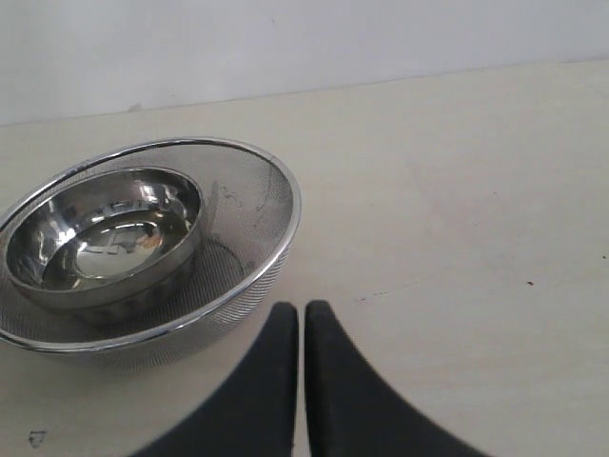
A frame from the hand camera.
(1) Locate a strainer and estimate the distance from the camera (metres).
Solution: (257,239), 0.39 m
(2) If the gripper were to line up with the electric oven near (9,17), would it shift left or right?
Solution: not visible
